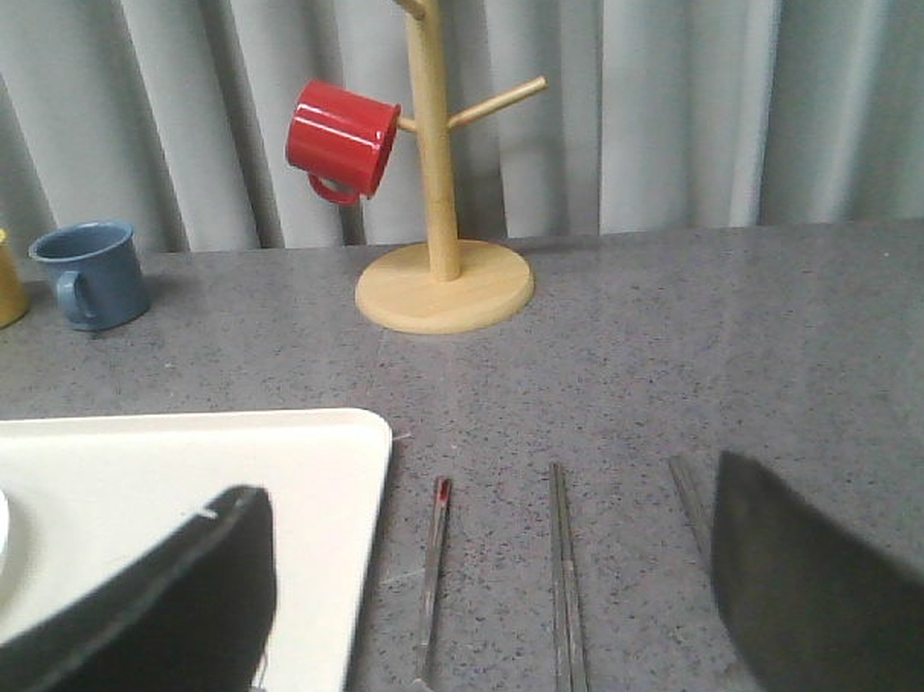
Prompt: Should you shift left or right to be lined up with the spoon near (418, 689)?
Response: left

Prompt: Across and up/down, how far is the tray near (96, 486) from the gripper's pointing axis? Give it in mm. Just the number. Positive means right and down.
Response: [-230, 170]

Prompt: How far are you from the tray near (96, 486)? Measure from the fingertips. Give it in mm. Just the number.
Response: 400

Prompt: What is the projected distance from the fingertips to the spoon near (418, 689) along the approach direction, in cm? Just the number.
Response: 15.0

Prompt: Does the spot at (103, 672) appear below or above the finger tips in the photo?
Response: below

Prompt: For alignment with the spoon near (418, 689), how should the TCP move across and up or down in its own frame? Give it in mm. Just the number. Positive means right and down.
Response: [-32, 187]

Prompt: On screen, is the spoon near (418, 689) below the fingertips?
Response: yes

